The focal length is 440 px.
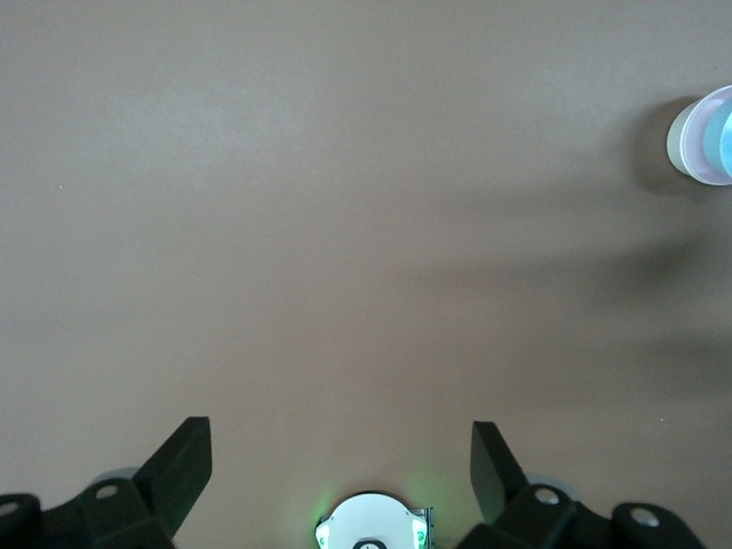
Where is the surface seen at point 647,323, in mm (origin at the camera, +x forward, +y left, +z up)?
(651, -412, -65)

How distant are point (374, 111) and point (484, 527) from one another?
55.6 cm

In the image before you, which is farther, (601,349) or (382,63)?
(601,349)

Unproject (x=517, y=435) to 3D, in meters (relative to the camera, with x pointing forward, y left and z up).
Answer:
(0.698, -0.234, -0.246)

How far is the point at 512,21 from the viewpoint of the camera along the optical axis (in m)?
0.550

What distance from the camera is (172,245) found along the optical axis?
619mm

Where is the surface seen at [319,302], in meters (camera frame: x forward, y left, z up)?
(0.641, 0.072, -0.033)

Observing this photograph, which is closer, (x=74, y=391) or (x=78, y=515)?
(x=78, y=515)

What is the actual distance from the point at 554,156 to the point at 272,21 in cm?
40.2

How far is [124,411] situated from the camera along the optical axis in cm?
68.5

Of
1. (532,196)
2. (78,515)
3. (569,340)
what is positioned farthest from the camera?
(569,340)

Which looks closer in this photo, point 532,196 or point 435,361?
point 532,196

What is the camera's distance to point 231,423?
2.266 ft

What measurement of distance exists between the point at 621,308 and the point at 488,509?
61.6cm

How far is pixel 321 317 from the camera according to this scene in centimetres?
64.7

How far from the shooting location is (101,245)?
2.030 feet

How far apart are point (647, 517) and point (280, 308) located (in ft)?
1.896

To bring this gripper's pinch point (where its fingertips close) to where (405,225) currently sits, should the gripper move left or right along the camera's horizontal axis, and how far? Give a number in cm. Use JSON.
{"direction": "right", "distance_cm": 6.0}

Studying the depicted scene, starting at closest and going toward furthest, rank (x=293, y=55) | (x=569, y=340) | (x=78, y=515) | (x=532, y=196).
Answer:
(x=78, y=515), (x=293, y=55), (x=532, y=196), (x=569, y=340)

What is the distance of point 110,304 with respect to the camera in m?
0.641

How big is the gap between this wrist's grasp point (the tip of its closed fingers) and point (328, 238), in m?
0.471

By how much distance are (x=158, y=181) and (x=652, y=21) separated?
2.199ft

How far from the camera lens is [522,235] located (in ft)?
2.027

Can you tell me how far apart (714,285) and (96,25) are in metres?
0.906

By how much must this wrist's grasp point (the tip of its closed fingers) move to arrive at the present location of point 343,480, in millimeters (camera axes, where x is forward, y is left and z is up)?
(555, 32, -266)

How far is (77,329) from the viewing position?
650 mm

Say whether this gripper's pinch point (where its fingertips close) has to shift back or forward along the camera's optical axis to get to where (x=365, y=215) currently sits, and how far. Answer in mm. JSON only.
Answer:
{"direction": "forward", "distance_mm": 446}
